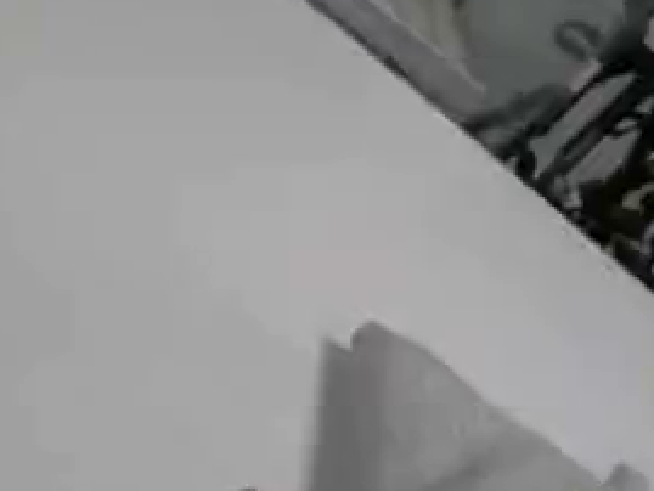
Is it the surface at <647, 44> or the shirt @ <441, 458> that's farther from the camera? It would be the surface at <647, 44>.
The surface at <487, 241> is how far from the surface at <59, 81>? Around 0.274 m, point to point.
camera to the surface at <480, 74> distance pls 1.027 m, roughly.
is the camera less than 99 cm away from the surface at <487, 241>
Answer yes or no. yes
